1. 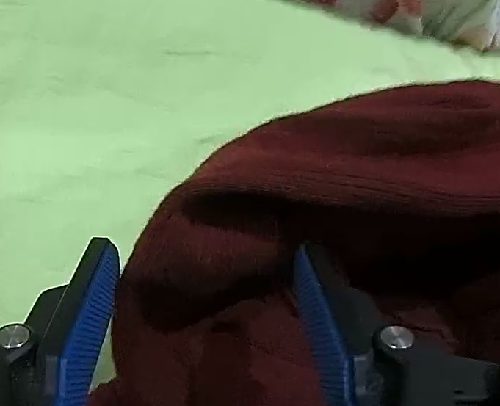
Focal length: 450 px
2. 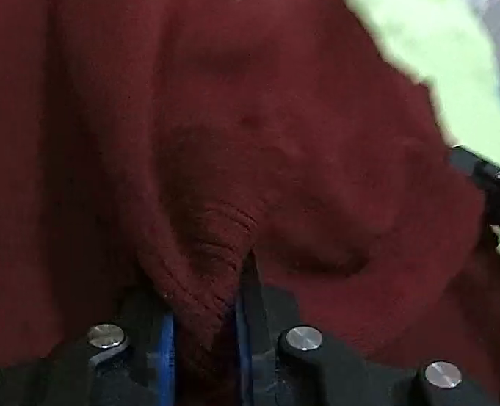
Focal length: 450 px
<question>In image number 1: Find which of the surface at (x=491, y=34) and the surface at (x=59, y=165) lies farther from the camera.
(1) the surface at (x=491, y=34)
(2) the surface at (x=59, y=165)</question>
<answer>(1) the surface at (x=491, y=34)</answer>
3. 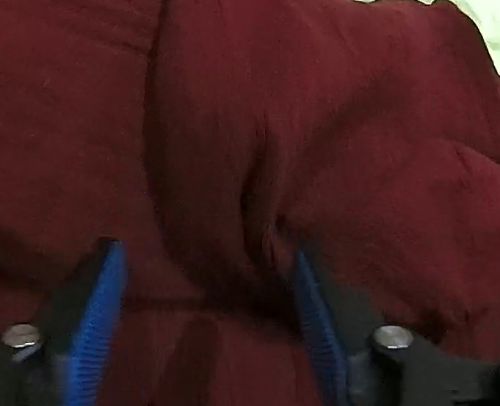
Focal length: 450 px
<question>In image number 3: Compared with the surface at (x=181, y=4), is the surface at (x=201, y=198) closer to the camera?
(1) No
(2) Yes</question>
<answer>(2) Yes</answer>
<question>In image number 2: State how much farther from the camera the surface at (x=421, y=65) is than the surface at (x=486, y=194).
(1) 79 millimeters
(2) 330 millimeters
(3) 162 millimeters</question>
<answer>(3) 162 millimeters</answer>
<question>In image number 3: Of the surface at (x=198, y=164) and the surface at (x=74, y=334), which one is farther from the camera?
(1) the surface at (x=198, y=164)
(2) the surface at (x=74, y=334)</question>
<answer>(1) the surface at (x=198, y=164)</answer>
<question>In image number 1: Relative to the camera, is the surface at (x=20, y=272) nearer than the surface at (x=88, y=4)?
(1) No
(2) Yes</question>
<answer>(2) Yes</answer>
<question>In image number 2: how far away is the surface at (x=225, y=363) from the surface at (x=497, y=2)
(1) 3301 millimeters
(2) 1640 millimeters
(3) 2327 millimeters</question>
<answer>(2) 1640 millimeters</answer>
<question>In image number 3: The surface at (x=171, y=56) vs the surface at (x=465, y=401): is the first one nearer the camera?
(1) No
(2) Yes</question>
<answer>(1) No</answer>
